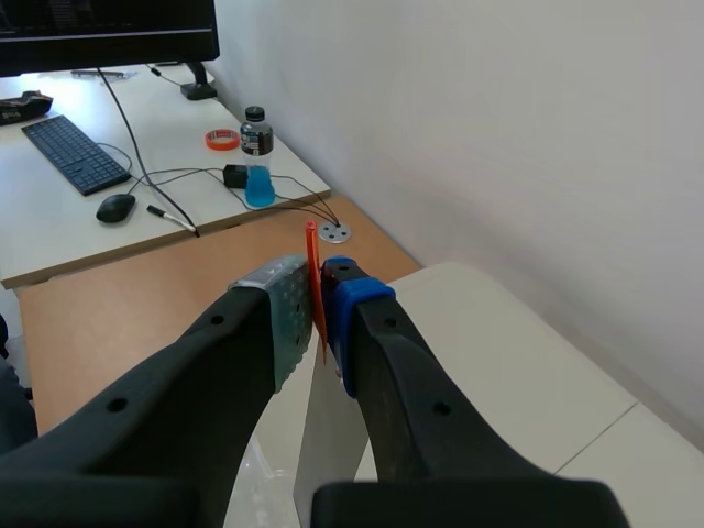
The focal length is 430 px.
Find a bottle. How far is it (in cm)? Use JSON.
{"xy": [257, 134], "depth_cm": 88.4}
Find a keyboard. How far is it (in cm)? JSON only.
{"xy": [86, 165], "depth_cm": 103.1}
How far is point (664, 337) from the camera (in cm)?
54.3
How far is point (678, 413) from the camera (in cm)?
56.2
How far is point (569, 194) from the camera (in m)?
0.59
